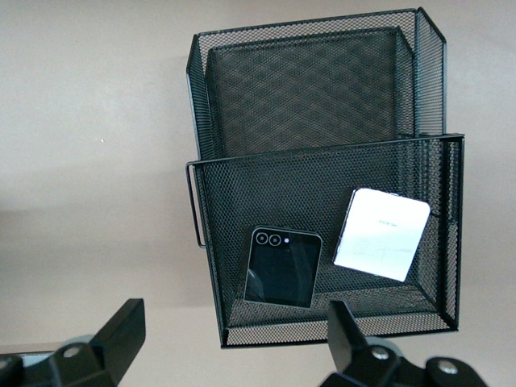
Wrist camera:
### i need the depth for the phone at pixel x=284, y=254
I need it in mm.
315

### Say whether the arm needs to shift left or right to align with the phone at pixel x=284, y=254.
right

